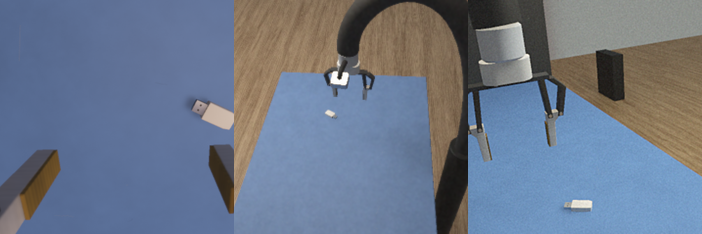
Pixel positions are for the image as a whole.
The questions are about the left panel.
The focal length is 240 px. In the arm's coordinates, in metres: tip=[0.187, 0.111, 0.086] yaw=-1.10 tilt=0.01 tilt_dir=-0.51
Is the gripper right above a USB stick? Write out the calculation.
USB stick: at (214, 114)
Where the gripper would land: (140, 99)
Error right in the picture ≈ 0.071 m
Error up in the picture ≈ -0.014 m
Picture right, in the arm's axes = (cos(yaw), sin(yaw)) = (cos(-1.10), sin(-1.10)) = (0.454, -0.891)
Picture up, in the arm's axes = (-sin(yaw), cos(yaw)) = (0.891, 0.454)
Move = error right × picture right + error up × picture up = 0.071 × (0.454, -0.891) + (-0.014) × (0.891, 0.454) = (0.020, -0.070) m
Target = tip + move = (0.187, 0.111) + (0.020, -0.070) = (0.207, 0.041) m
Distance to move = √(0.020² + (-0.070)²) = 0.073 m
Lined up (within 0.02 m)? 0.073 ≥ 0.02, so no
